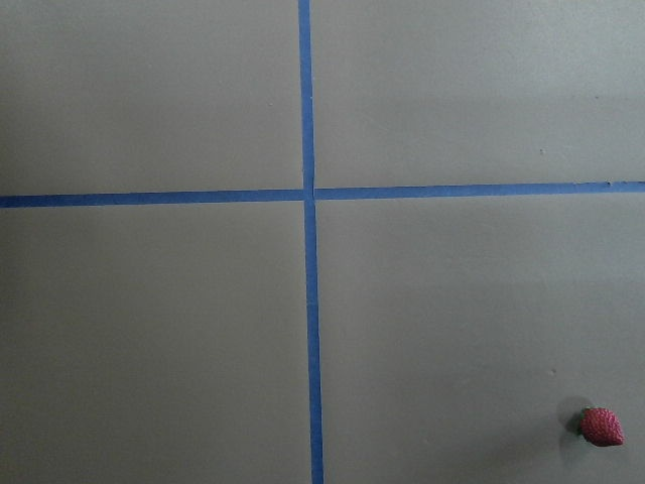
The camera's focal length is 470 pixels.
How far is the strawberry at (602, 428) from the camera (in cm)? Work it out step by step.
True span ≈ 3.0 cm
Endpoints: (602, 407), (602, 446)
Apparent span = 446 − 407 = 39 px
Distance = focal length × true span ÷ apparent span = 470 × 3.0 ÷ 39 = 36.2 cm
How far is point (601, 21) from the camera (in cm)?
41.8
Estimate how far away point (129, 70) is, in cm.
39.9
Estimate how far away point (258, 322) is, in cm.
39.5
